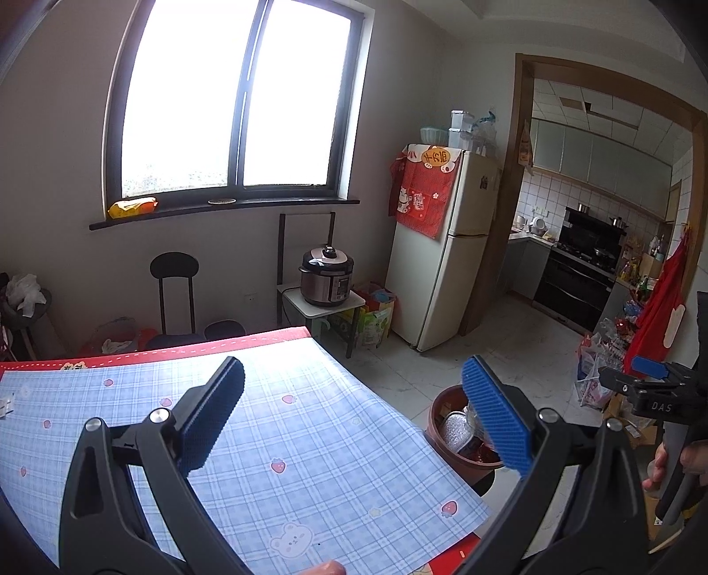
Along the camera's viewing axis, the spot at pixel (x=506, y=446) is 0.07 m out.
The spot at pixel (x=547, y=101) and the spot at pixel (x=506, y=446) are 3.20 m apart.
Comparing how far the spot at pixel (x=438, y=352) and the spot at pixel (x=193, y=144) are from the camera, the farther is the spot at pixel (x=438, y=352).
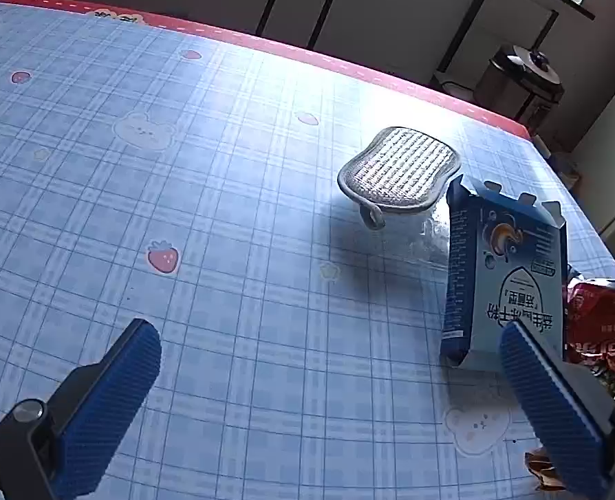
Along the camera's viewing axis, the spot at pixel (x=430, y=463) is 0.27 m out.
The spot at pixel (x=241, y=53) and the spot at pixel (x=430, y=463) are 0.53 m apart.
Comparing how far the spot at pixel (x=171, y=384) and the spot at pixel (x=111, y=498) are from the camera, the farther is the spot at pixel (x=171, y=384).
